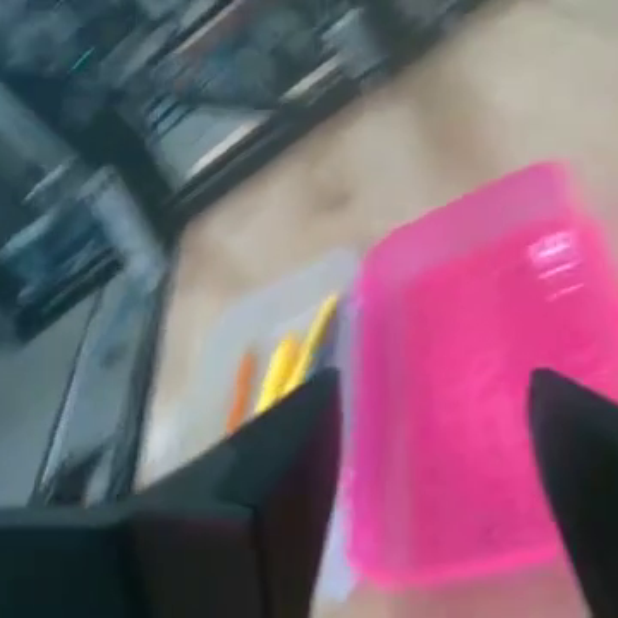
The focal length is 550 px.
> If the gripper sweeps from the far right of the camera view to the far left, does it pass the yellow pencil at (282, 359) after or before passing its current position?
after
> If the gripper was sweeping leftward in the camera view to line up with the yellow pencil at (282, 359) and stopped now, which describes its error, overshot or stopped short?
stopped short
